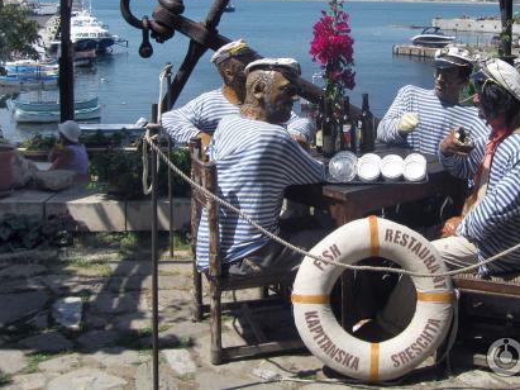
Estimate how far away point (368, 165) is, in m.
4.62
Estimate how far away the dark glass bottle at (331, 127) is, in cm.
530.1
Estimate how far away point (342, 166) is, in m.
4.61
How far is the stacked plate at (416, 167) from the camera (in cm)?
461.7
